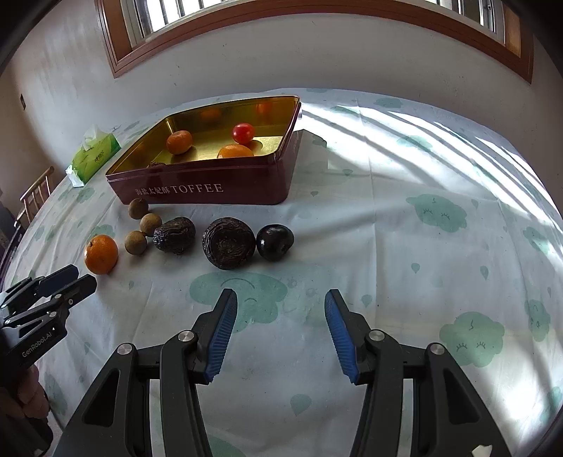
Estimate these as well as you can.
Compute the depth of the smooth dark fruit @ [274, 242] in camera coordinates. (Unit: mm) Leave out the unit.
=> 149
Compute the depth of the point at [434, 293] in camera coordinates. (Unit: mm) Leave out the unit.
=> 125
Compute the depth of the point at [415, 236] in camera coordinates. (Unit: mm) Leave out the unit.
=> 156
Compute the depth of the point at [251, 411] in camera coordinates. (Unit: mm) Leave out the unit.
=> 97
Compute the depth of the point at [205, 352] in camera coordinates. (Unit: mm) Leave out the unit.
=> 67
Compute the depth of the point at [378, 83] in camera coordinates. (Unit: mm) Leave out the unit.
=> 440
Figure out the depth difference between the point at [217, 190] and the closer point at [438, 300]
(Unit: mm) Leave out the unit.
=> 71
